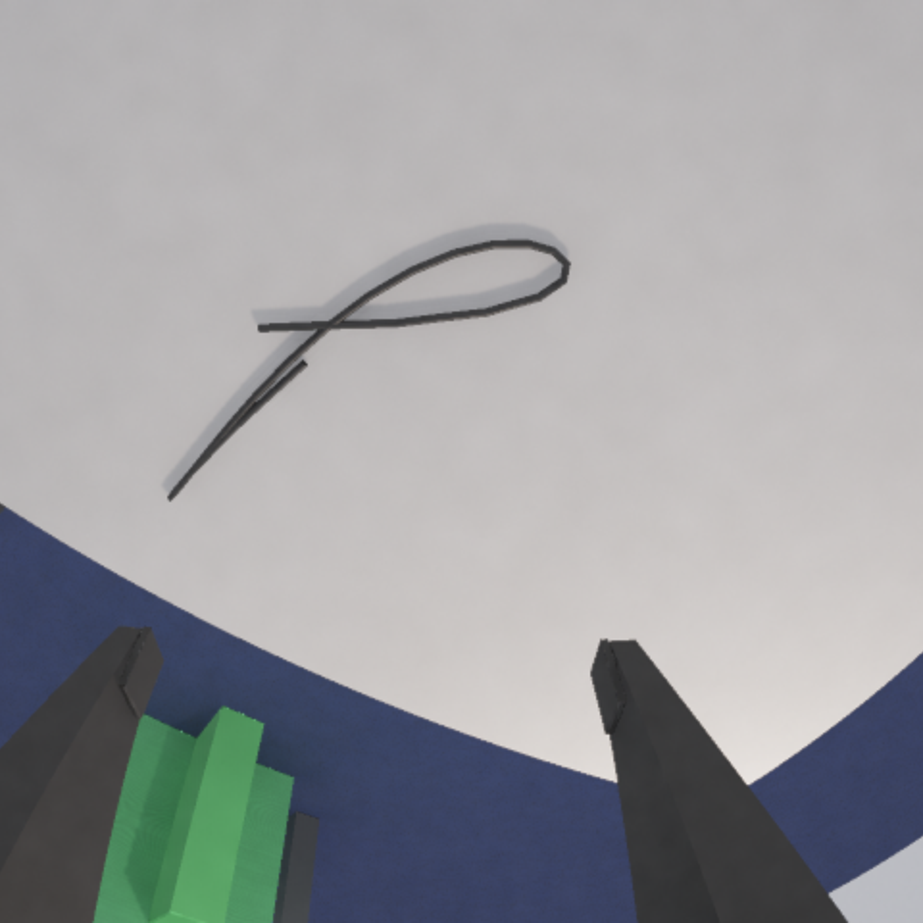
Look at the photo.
Query: Along the hand's own axes, what displacement gets it to pixel [152, 35]? (in metres)
Result: left 0.080 m / up 0.149 m / forward 0.116 m
Query: Compare pixel [858, 433] and pixel [308, 572]: which is nearer the fingertips?
Result: pixel [308, 572]
